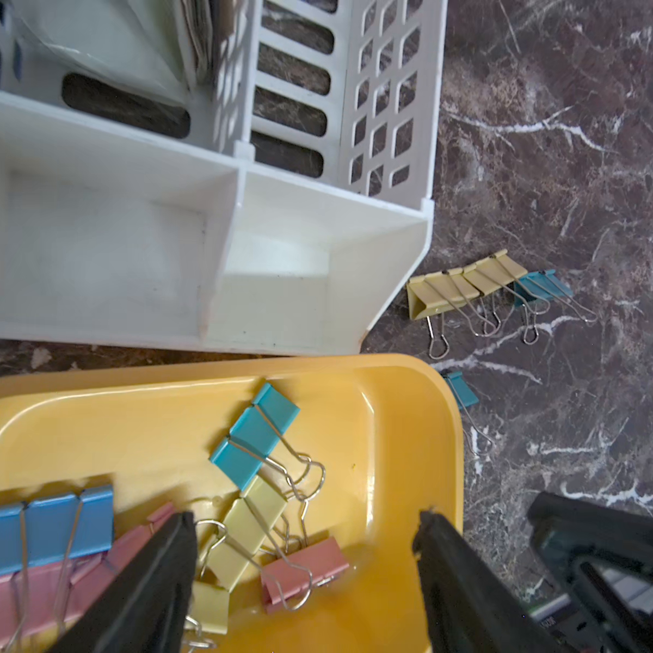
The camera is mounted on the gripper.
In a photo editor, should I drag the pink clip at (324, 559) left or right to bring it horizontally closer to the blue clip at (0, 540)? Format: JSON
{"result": "left"}

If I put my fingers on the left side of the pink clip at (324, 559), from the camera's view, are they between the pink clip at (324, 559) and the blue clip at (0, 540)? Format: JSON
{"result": "yes"}

